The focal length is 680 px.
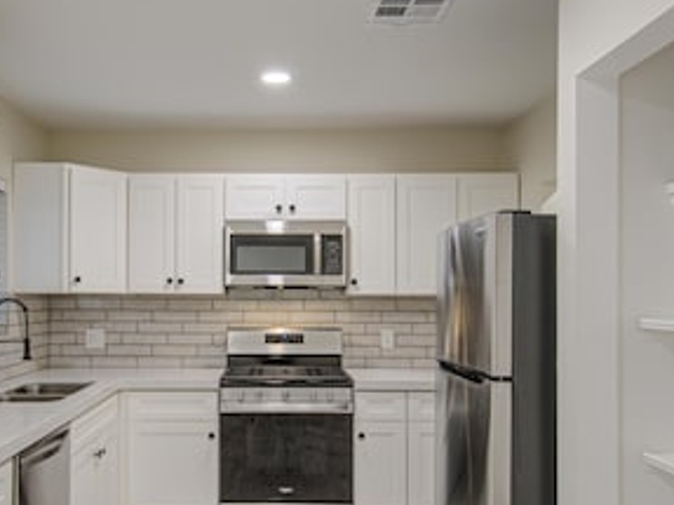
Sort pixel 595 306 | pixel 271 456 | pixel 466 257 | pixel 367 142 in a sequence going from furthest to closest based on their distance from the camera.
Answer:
pixel 367 142
pixel 271 456
pixel 466 257
pixel 595 306

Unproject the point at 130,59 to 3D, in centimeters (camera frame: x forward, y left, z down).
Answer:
(331, 103, -94)

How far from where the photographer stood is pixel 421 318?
4814 millimetres

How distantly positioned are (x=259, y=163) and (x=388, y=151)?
0.91 m

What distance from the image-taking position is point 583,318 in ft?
7.13

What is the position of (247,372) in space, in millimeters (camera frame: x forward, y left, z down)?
(4395, 599, 787)

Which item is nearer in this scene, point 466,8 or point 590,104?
point 590,104

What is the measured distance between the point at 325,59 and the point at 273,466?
2300 mm

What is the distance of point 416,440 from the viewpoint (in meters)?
4.08

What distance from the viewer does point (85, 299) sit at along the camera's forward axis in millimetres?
4599

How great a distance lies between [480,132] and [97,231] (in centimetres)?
270

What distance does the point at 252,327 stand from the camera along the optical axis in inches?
185

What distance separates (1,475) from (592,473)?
75.3 inches

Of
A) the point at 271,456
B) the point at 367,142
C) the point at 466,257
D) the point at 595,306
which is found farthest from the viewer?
the point at 367,142

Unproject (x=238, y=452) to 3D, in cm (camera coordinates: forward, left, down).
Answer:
(396, 60, 119)

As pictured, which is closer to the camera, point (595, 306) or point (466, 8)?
point (595, 306)

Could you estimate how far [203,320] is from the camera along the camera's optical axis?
468 cm

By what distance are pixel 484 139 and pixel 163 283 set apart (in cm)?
244

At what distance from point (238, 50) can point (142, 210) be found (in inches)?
62.7

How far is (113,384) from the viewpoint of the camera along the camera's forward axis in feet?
12.7

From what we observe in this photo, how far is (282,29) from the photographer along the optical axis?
299cm

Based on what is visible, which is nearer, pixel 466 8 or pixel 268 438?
pixel 466 8

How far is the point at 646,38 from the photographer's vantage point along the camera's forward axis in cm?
191
